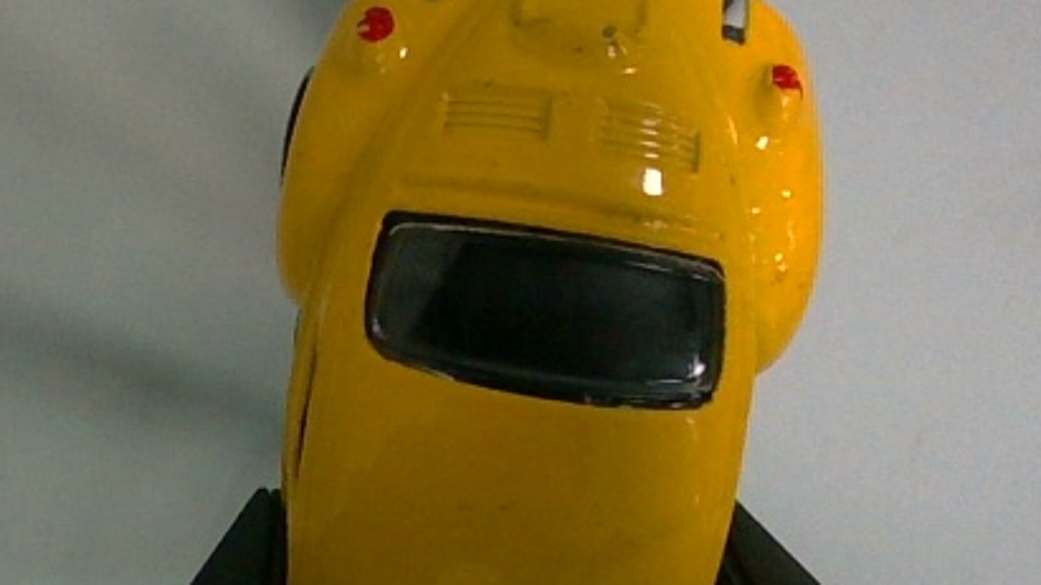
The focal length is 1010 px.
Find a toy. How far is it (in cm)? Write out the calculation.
Position in the image: (530, 424)
Edge pixels: (295, 351), (747, 407)
Size in pixels = √((747 - 295)² + (407 - 351)²) = 455 px
Real size ≈ 3.4 cm
Depth = focal length · real size / size in pixels = 1010 · 3.4 / 455 = 7.5 cm
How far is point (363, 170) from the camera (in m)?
0.078
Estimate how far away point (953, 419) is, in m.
0.360
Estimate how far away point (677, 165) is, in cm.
7.4
